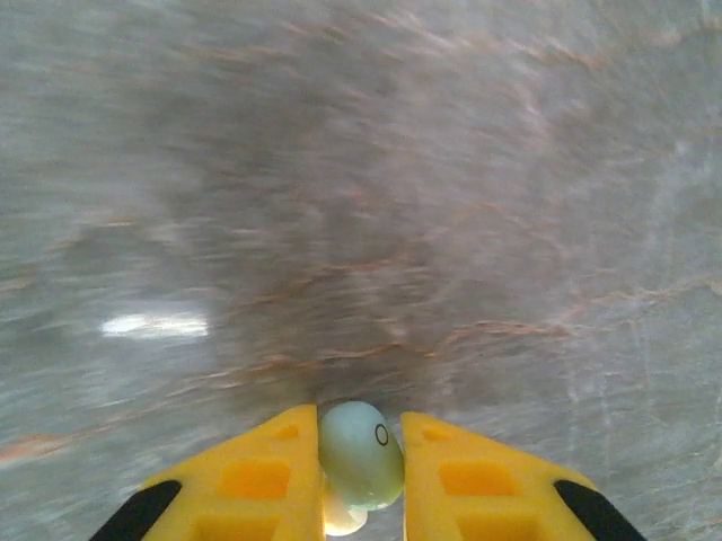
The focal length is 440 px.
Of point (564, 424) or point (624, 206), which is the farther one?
point (564, 424)

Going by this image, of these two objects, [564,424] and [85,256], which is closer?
[85,256]

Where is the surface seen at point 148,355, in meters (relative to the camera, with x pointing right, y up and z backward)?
(-0.043, -0.018, -0.087)

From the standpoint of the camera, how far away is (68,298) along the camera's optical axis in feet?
0.266

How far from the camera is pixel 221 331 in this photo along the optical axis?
8.7 centimetres

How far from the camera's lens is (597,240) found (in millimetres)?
89

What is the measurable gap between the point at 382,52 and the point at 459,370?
0.066m

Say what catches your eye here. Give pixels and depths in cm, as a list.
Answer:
- table [508, 169]: 8.2 cm

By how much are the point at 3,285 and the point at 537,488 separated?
95 millimetres

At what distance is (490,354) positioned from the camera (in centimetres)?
9.7

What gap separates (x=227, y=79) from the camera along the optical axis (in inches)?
2.78

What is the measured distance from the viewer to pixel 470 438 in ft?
0.252

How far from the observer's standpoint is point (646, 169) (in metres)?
0.085

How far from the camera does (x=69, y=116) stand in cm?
7.0

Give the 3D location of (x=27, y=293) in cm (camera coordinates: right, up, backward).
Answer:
(-6.2, -0.5, -8.0)

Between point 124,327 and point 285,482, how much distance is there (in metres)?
0.044
